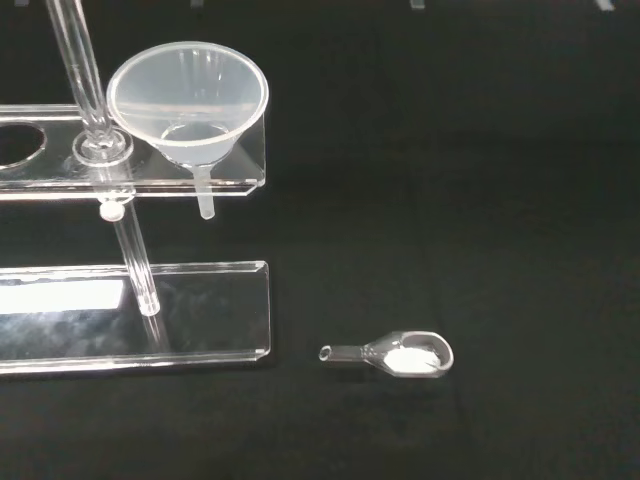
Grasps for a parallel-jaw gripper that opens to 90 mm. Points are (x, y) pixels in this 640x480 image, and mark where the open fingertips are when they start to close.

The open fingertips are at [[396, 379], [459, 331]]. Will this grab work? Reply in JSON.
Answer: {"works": false, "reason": "slips"}

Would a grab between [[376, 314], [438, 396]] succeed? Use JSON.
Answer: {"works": false, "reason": "slips"}

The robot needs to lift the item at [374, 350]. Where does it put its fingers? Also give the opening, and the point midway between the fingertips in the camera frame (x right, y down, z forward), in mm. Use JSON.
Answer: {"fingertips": [[352, 343], [460, 363]], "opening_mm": 88, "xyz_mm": [68, 92, 498]}

